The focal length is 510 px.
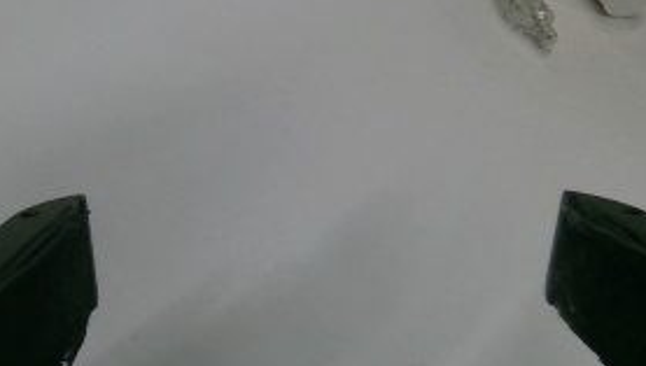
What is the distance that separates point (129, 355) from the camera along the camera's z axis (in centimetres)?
12.1

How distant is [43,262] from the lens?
7.0 centimetres

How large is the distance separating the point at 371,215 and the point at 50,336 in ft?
0.342

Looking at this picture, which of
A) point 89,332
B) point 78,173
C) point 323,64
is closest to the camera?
point 89,332

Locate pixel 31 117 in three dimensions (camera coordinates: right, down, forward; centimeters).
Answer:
(-9.5, -2.1, 15.5)

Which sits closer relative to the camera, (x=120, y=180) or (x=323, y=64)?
(x=120, y=180)

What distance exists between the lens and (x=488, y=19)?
0.230 meters

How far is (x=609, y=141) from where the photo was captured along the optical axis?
198 mm

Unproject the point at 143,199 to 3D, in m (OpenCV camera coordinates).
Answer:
(-0.054, 0.005, 0.147)

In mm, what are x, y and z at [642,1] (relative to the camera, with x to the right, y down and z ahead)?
(142, -82, 242)

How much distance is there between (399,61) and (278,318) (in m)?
0.116

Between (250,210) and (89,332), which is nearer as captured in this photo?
(89,332)

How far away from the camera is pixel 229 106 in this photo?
0.174m

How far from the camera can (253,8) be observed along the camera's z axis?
0.676ft

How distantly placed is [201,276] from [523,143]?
4.87 inches

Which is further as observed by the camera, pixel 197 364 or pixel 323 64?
pixel 323 64

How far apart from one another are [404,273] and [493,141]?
6.7 cm

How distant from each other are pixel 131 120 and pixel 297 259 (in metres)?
0.072

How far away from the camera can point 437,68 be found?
0.671ft

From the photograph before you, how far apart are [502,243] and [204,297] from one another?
0.092m

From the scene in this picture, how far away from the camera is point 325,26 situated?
20.8cm

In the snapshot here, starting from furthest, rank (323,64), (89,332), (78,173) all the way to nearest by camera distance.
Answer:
(323,64) → (78,173) → (89,332)

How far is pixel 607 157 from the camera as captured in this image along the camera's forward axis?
0.193m
